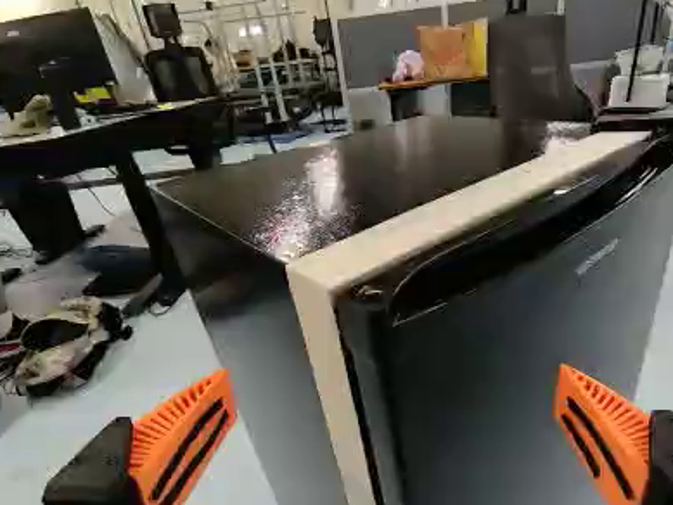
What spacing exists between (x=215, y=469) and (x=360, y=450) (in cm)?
98.2

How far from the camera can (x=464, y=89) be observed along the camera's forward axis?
321.6 cm

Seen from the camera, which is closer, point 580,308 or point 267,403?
point 580,308

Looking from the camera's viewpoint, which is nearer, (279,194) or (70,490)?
(70,490)

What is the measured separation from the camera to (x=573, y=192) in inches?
11.80

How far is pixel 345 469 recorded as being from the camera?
318 mm

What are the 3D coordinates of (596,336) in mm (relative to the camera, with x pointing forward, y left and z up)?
(369, -256, -83)

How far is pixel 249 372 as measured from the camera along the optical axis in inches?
18.21

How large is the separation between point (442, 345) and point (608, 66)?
3913 mm

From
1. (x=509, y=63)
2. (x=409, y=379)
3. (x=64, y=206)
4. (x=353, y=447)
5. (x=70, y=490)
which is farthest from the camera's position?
(x=64, y=206)

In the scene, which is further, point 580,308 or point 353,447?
point 580,308

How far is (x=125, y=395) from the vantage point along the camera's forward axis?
1.460 m

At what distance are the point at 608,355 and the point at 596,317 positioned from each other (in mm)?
94

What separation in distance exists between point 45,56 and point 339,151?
1832mm

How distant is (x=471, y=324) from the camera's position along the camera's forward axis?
238 mm

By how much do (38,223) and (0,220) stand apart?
157.7 centimetres

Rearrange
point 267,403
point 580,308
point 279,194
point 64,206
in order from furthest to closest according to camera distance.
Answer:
point 64,206 > point 267,403 > point 279,194 > point 580,308

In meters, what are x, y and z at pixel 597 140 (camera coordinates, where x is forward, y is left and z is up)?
(0.409, -0.275, 0.118)

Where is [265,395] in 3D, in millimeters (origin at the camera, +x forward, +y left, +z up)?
(445, 75, -155)

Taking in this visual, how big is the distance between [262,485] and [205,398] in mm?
1011

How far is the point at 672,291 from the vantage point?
139.9 centimetres

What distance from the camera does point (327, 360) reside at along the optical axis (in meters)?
0.259

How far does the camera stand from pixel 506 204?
0.282 m
